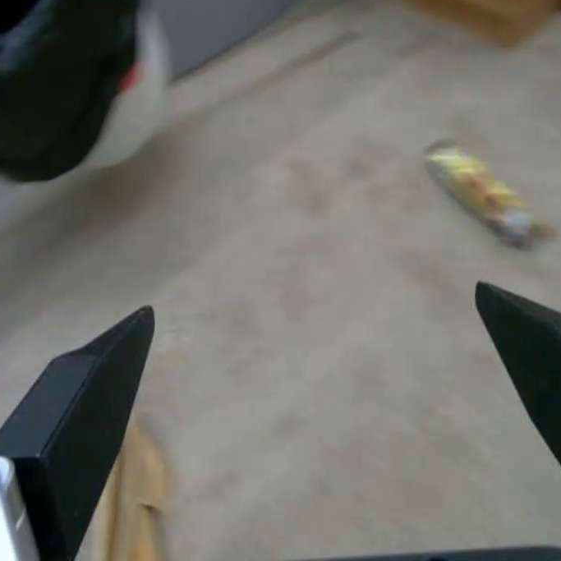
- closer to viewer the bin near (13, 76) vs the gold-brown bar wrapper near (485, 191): the bin
